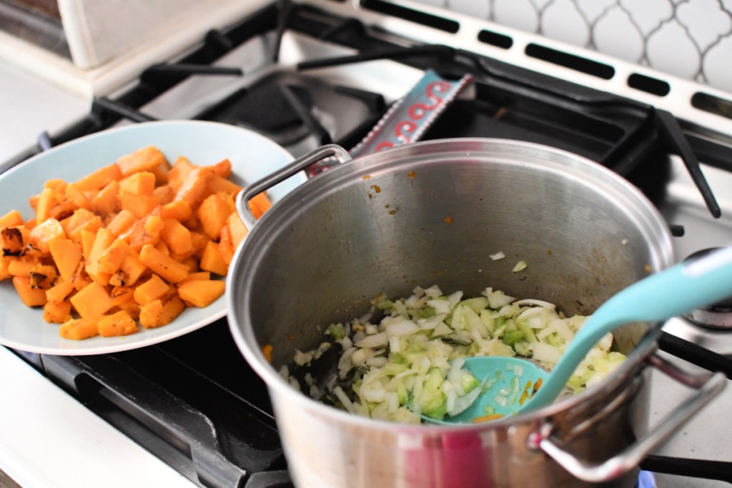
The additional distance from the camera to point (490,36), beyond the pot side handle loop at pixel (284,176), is 32.5 centimetres.
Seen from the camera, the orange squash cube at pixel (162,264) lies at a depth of 77.8 centimetres.
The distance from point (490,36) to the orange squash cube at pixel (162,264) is 38.3 centimetres.
